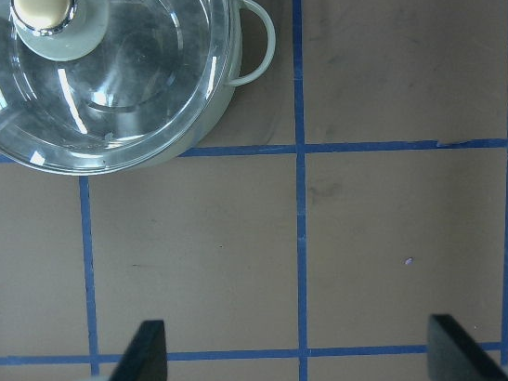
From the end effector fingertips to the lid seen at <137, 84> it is 28.1 centimeters.
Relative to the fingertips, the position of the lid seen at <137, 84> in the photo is higher.
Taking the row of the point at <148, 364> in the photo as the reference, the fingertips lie above it.
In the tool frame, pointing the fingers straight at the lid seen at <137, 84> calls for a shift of 12.1 centimeters to the left and 11.1 centimeters up.
